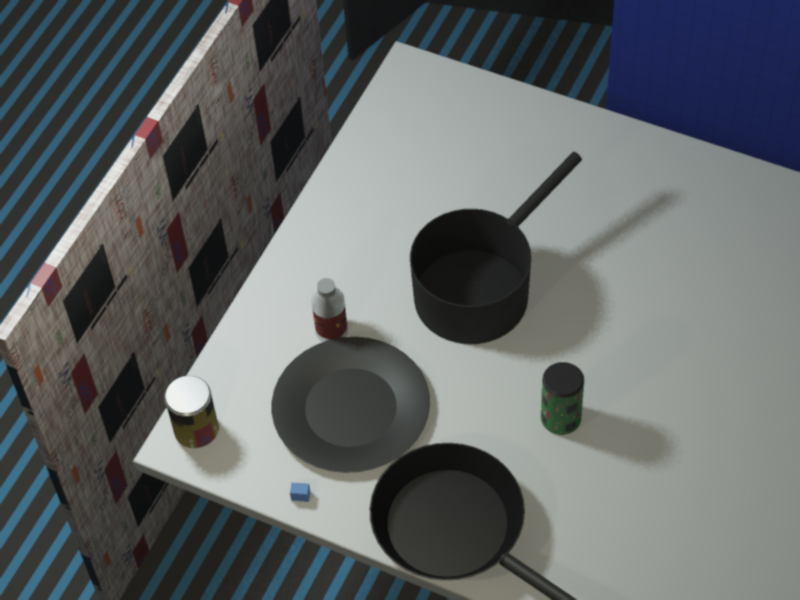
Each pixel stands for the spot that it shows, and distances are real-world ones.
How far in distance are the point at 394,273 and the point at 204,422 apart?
1.478 feet

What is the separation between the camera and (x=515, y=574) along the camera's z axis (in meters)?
2.79

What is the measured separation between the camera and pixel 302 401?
3021 mm

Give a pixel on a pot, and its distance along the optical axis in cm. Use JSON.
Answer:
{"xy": [476, 268], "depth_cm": 316.1}

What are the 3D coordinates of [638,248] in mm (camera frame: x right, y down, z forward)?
(409, -88, 3177)

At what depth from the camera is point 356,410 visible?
3.01 m

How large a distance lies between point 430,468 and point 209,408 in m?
0.36

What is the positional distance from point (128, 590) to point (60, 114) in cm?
125.1

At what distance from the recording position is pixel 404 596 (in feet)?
11.78

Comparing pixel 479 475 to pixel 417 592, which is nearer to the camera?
pixel 479 475

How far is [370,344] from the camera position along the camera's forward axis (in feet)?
10.06

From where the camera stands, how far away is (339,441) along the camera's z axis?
117.22 inches

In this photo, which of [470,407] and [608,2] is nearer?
[470,407]

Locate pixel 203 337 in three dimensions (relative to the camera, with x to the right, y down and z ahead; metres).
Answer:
(-0.376, 0.072, 3.550)

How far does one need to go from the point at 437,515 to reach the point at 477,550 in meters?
0.09

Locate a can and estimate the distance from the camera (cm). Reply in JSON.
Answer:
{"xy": [191, 411], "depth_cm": 289.6}

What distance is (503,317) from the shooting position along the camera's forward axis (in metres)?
3.04

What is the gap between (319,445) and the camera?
2970mm

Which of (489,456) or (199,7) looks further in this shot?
(199,7)
